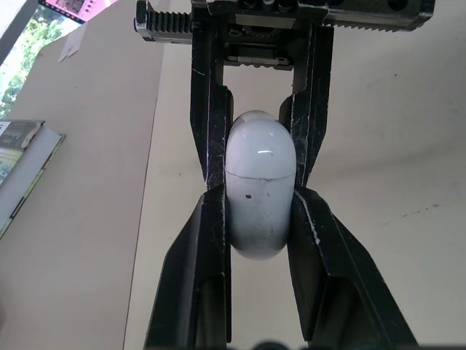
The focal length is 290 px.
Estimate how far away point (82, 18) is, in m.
0.801
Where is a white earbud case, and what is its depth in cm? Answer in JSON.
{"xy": [260, 192], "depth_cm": 7.6}
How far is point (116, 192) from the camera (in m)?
0.286
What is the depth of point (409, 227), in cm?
16.2
